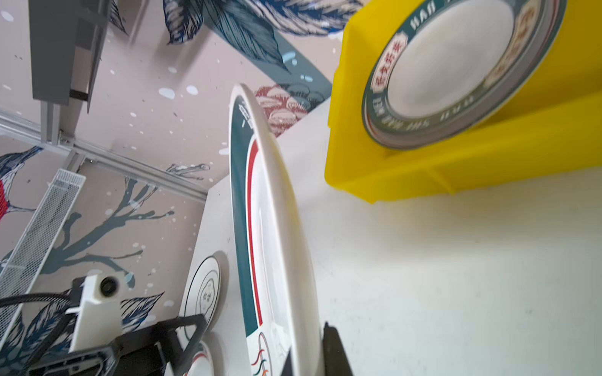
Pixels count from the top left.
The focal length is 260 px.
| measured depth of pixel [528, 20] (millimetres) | 200 |
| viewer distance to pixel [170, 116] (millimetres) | 650 |
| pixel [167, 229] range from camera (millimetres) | 854 |
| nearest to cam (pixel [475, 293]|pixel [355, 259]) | pixel [475, 293] |
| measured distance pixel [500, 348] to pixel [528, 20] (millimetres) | 252 |
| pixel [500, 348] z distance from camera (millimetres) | 196 |
